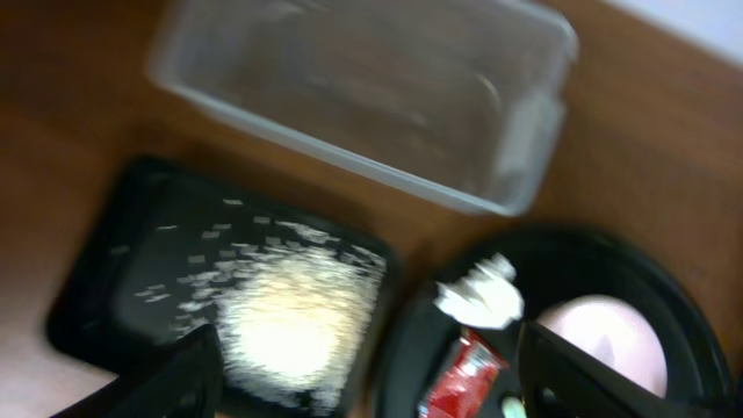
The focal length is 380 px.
> From the fingertips, how far forward (along the gripper axis) is the red sachet?
6.8 inches
> From the fingertips, how far forward (along the gripper axis) is the white tissue?
8.1 inches
> In tool terms, how much left/right and up/down until the tool tip points at the red sachet?
3.1 inches to the right; 9.7 inches down
> how far sideways is the white tissue from the tool tip
3.9 inches to the right
